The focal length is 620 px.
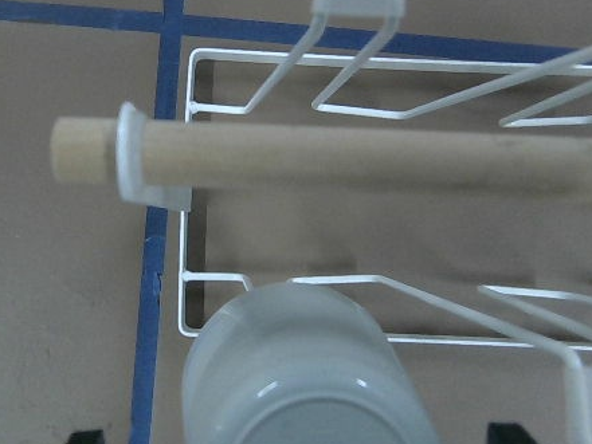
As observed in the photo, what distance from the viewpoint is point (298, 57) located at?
0.30 meters

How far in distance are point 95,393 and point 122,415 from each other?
0.053 feet

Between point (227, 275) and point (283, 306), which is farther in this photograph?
point (227, 275)

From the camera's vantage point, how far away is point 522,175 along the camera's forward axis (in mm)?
127

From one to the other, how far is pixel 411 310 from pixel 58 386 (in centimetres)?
17.1

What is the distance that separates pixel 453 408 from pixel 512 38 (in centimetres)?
18.0

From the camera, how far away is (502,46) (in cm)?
30.8

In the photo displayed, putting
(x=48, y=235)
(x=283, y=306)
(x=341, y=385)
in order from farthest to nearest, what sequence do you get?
(x=48, y=235) → (x=283, y=306) → (x=341, y=385)

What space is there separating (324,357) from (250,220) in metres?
0.16

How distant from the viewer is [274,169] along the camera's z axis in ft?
0.40

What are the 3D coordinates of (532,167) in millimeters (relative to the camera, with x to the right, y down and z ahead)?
(46, -11, 127)

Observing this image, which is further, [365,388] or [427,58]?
[427,58]

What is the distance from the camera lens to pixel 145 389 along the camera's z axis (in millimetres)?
292

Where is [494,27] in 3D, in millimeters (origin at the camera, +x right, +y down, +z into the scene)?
(95, -94, 308)

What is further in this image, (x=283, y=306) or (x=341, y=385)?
(x=283, y=306)

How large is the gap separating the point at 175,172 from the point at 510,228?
8.82 inches

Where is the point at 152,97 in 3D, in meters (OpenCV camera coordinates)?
(-0.069, -0.060, 0.294)

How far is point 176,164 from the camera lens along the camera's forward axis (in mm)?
121

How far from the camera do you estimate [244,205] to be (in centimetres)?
29.6

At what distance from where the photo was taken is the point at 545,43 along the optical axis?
0.31m

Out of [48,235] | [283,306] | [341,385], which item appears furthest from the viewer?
[48,235]

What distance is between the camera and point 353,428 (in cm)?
13.8
